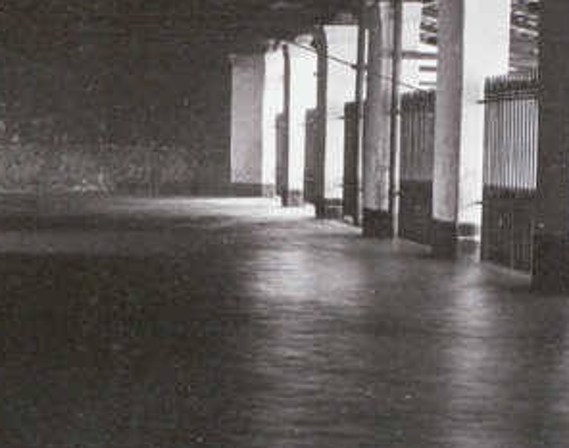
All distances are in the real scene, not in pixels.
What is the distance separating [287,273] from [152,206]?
45.0 ft

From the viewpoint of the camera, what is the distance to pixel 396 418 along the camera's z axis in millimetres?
5801

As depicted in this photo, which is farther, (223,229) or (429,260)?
(223,229)

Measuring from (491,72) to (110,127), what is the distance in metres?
19.0

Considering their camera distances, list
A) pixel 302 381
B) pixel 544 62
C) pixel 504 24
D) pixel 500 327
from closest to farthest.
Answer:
1. pixel 302 381
2. pixel 500 327
3. pixel 544 62
4. pixel 504 24

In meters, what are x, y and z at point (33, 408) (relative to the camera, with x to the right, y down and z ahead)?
(-1.14, 0.84, 5.94)

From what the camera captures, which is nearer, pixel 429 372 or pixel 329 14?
pixel 429 372

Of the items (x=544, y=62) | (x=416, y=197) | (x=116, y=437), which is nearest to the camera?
(x=116, y=437)

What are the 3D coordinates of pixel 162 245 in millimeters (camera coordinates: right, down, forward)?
(-1493, 258, 15994)

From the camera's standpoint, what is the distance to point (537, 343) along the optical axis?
325 inches

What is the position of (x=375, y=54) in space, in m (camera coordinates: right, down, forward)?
(1.34, -2.49, 19.17)

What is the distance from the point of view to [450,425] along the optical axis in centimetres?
565

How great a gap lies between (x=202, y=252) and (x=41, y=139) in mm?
18235

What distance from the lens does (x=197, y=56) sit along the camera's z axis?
106 ft

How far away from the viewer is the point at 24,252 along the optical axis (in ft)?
47.3

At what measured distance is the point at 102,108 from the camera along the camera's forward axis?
3234cm

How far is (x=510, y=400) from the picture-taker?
6.26 m

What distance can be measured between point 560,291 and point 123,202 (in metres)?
17.2

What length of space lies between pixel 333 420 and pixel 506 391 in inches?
46.7

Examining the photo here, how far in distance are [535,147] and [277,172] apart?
1982cm

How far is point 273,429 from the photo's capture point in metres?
5.50

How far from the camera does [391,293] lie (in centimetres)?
1110

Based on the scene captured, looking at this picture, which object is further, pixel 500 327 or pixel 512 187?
pixel 512 187
